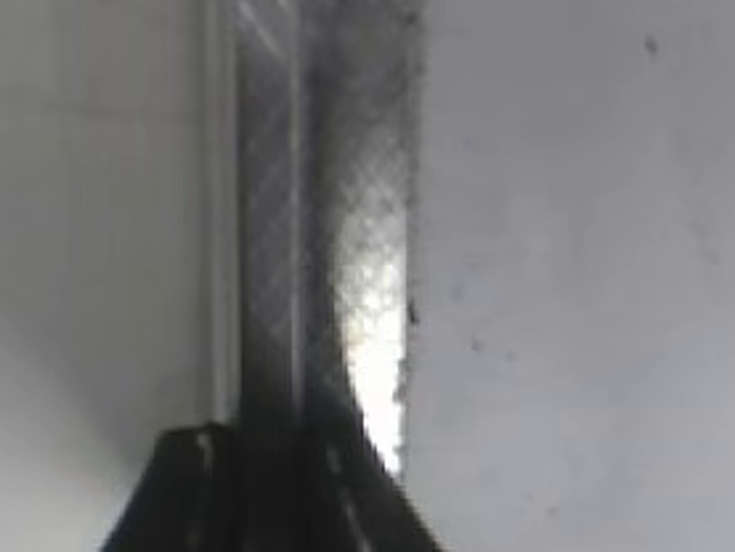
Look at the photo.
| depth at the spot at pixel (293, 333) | 11.8 cm |
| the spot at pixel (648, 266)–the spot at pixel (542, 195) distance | 1.4 cm |
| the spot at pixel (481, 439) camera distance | 13.5 cm |
